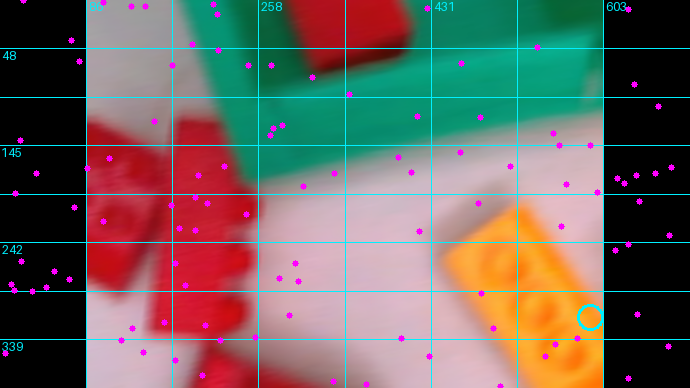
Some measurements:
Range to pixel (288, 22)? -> approx. 23.5 centimeters
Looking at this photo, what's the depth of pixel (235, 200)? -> approx. 20.3 centimeters
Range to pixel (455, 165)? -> approx. 23.4 centimeters
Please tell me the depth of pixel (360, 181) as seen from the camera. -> approx. 23.3 centimeters
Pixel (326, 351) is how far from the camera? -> approx. 22.6 centimeters
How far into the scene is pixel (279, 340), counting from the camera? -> approx. 22.7 centimeters
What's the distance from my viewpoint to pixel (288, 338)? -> approx. 22.7 centimeters
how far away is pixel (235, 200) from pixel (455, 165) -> approx. 7.6 centimeters
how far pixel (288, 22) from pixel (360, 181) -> approx. 5.8 centimeters
